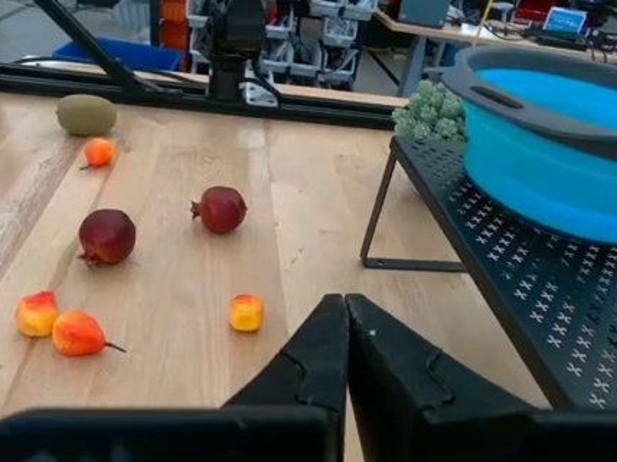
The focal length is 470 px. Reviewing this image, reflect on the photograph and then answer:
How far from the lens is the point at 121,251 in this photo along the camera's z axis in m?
0.40

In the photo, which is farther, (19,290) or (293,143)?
(293,143)

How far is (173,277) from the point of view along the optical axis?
1.354 feet

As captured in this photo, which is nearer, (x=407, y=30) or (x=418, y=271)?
(x=418, y=271)

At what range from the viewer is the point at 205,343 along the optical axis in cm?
35.8

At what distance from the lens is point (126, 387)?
0.31 m

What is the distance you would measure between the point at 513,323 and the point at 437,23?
7.696ft

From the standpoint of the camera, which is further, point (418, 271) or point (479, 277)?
point (418, 271)

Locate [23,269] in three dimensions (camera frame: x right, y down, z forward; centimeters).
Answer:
(-24.3, 3.3, 38.9)

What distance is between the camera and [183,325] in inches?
14.53

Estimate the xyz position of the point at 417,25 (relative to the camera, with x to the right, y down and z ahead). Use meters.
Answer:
(0.519, -0.988, 2.248)

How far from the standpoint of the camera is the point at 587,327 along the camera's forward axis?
234 mm

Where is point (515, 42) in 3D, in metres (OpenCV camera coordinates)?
(1.030, -0.944, 2.351)

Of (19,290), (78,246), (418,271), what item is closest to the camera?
(19,290)

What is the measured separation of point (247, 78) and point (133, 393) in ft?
1.84

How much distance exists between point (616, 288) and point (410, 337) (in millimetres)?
244

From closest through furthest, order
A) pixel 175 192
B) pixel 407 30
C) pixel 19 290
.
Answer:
pixel 19 290 < pixel 175 192 < pixel 407 30

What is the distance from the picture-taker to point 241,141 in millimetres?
670

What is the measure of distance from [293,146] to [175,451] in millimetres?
664

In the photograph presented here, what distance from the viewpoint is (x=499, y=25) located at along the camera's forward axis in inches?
101.18

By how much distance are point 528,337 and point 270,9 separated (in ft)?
7.56

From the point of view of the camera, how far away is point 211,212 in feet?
1.52

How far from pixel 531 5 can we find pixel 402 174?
4.29 meters
